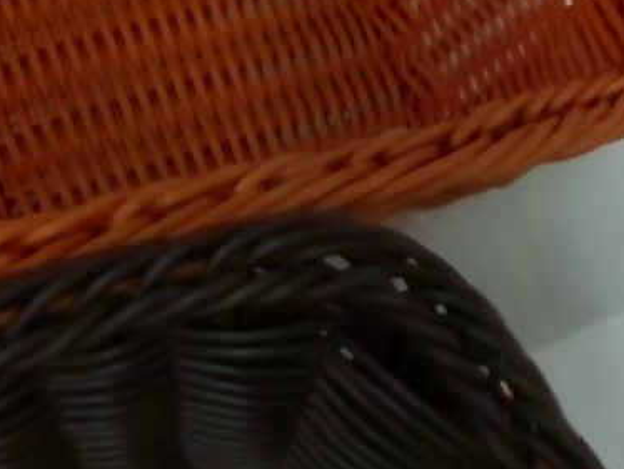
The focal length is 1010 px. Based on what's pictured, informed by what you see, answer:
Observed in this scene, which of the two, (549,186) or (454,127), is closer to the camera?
(454,127)

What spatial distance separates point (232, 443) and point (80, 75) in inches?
4.67

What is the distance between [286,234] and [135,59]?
12.5 centimetres

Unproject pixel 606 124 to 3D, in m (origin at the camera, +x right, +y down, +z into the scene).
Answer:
(0.060, -0.023, 0.206)

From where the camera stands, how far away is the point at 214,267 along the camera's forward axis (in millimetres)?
174

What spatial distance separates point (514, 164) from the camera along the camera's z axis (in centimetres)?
20.1

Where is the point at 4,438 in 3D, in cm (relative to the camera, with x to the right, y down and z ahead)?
(-5.5, 3.7, 18.6)

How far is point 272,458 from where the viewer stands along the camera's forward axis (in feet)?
0.705

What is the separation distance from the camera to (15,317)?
0.548ft

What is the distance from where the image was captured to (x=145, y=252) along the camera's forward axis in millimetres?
172

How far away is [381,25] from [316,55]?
0.074 feet

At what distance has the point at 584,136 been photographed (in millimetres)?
205

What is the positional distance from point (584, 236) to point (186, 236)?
14.5 centimetres

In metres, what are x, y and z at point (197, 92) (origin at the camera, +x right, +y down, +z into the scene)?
(-0.032, -0.040, 0.281)

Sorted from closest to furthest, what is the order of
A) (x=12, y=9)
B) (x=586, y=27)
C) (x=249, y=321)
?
1. (x=249, y=321)
2. (x=586, y=27)
3. (x=12, y=9)

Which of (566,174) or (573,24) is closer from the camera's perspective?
(573,24)

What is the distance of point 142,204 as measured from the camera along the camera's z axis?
0.182 m

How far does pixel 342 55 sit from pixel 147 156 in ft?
0.216

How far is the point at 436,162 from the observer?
7.75 inches

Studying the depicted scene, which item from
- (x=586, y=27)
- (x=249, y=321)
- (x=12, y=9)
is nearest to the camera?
(x=249, y=321)

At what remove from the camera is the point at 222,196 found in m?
0.188

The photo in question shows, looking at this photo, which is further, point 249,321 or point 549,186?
point 549,186
